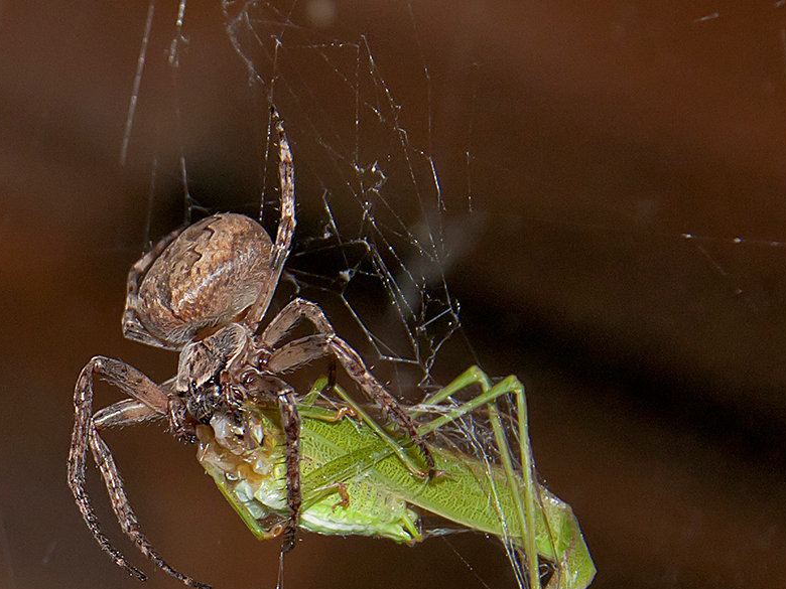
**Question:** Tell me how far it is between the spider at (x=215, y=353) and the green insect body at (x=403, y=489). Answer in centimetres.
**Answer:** 1.5 cm

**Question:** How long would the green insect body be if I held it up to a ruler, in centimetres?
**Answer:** 2.2 cm

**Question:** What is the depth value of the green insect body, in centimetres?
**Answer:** 4.9 cm

